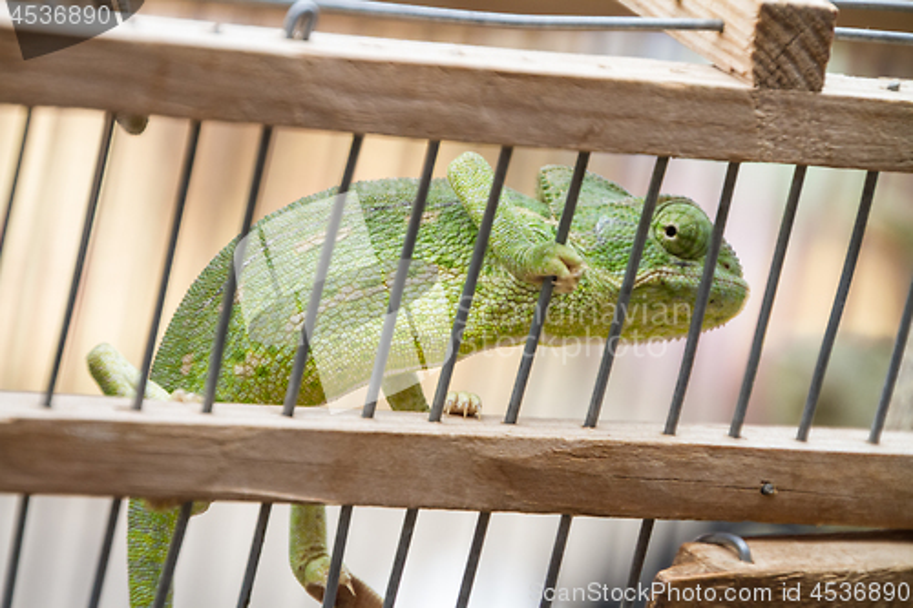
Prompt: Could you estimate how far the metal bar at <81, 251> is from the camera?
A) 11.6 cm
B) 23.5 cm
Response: B

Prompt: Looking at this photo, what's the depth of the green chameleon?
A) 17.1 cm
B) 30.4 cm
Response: B

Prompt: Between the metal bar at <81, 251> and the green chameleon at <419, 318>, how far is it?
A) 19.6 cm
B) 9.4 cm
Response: B

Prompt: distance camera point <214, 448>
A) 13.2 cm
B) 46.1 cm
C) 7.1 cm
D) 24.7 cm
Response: D

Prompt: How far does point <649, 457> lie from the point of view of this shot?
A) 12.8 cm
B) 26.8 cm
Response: B

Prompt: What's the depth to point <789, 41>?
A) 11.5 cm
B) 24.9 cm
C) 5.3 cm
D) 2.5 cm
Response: B

